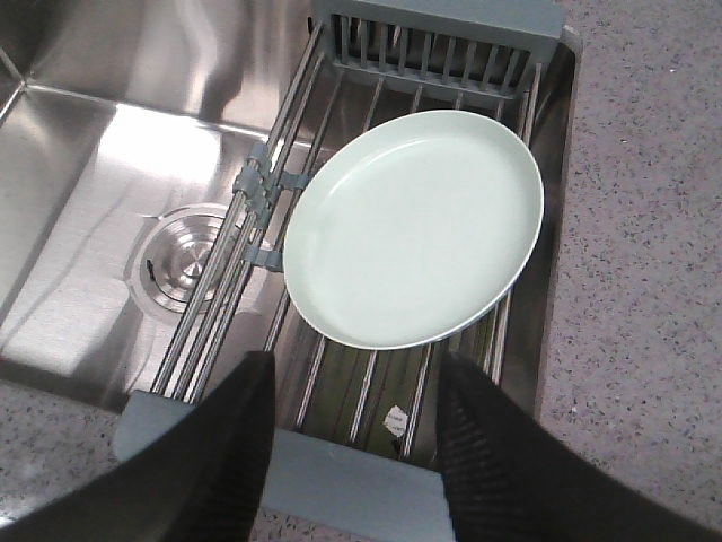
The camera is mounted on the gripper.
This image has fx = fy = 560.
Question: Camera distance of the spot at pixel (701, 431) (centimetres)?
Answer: 28.4

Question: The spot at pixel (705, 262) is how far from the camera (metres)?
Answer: 0.328

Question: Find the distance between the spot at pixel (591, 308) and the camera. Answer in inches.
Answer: 12.4

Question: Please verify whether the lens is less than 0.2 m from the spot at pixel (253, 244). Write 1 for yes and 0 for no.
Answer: 0

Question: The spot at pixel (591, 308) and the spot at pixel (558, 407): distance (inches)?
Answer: 2.4

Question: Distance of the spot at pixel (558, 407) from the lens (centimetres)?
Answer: 29.1

